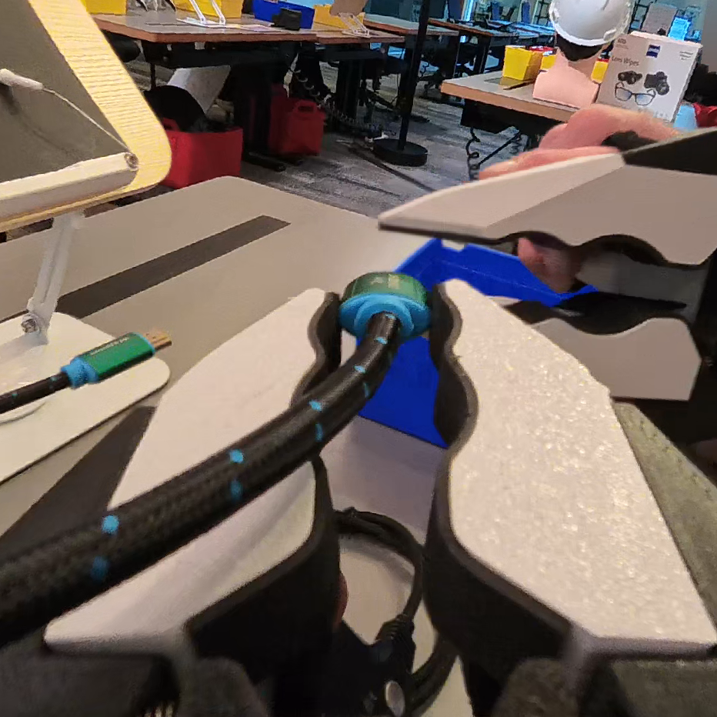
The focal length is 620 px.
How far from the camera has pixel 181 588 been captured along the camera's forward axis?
69 millimetres

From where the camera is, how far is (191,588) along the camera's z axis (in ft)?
0.225

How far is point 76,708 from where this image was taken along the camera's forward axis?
59 millimetres

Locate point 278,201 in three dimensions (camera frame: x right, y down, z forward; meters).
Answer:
(-0.120, -0.244, 0.954)

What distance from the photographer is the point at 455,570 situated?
7.0 cm

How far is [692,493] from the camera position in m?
0.077

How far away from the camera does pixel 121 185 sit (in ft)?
1.493

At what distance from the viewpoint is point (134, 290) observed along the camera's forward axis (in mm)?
660

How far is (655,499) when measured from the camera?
0.249 ft

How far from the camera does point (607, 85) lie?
1935 mm
